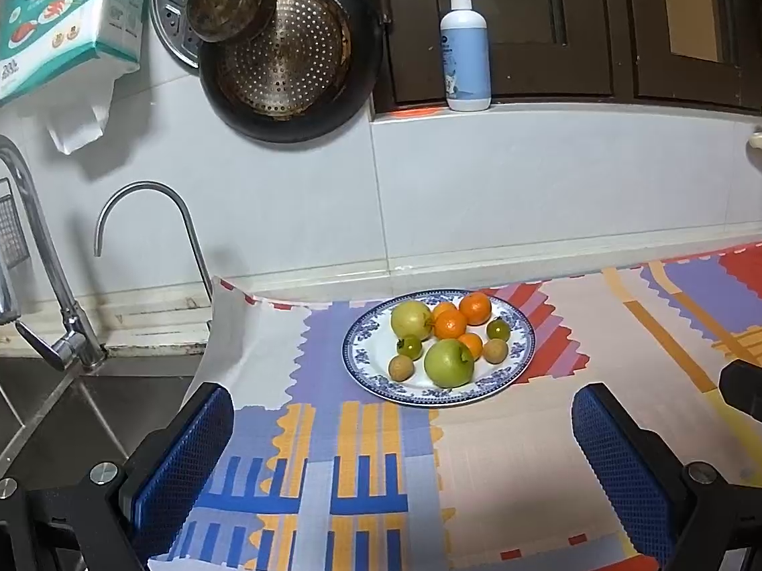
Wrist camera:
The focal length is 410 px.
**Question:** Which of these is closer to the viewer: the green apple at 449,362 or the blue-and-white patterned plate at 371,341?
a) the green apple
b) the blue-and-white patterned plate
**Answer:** a

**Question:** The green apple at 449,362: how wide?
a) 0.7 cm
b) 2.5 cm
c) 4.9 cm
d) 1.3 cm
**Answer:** c

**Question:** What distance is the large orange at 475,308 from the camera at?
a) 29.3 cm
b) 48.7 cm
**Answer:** b

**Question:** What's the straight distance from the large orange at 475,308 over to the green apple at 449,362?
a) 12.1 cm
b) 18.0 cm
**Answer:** a

